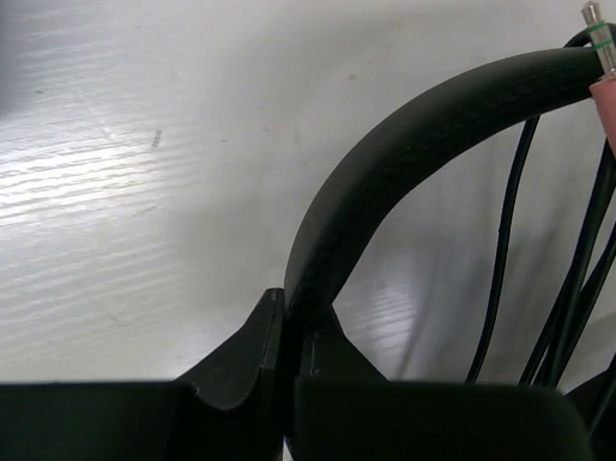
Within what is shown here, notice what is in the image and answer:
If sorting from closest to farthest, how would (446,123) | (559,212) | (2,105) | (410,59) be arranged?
(446,123), (2,105), (410,59), (559,212)

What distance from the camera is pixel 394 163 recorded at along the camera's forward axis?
9.8 cm

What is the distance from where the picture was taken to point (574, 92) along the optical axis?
0.308ft

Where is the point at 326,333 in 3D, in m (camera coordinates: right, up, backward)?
(0.004, -0.023, -0.106)

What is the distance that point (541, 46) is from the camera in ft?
0.581

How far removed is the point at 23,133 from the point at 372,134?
113 mm

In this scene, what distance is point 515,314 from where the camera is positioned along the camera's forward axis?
0.198m

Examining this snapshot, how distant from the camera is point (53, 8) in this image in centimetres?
14.7

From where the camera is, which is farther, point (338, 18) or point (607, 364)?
point (607, 364)

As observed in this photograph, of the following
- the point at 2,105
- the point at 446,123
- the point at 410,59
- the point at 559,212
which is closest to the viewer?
the point at 446,123

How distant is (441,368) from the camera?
196mm

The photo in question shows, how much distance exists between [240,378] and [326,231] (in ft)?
0.121

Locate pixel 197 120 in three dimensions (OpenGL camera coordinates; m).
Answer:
(-0.037, 0.037, -0.160)

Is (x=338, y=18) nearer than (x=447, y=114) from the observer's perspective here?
No

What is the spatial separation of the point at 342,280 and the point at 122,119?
0.317 ft

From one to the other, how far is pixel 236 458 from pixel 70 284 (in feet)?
0.433

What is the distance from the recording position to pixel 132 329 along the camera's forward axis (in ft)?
0.556

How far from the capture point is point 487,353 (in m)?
0.199

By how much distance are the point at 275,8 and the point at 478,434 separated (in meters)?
0.155

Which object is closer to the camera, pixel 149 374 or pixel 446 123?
pixel 446 123

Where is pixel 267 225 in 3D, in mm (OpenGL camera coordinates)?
(-14, 2, -171)

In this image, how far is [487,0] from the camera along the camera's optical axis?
17.0cm
